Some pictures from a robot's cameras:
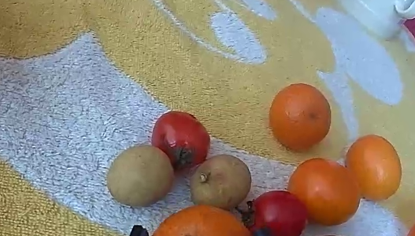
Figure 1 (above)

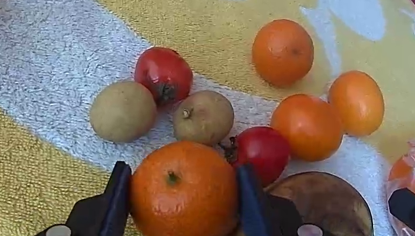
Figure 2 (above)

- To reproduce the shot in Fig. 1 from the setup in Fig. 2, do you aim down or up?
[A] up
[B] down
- [A] up
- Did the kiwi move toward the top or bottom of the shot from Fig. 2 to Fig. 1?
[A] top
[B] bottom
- [B] bottom
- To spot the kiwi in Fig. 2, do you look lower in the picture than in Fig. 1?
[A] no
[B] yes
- [A] no
